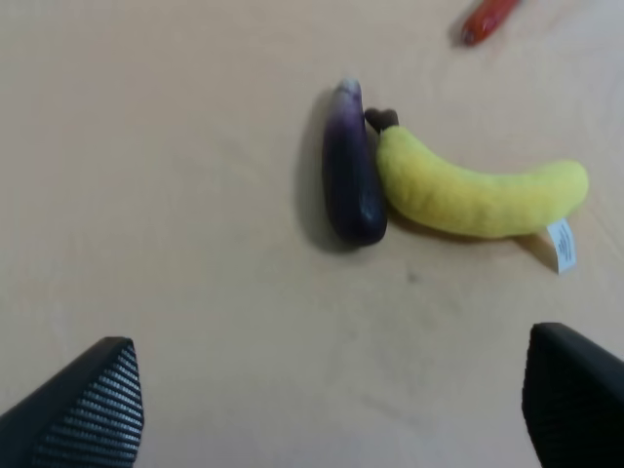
> How far is the fingertip position from the plush banana, in cm? Round it. Answer in JSON.
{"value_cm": 32}
> How far away along the pointing direction is the eggplant from the gripper fingertips, in cm? Round it. Answer in JSON.
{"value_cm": 30}
> Which side of the fingers is the eggplant on, and how far over, in cm? Round it. Answer in JSON. Use signs: + is right.
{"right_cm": 3}
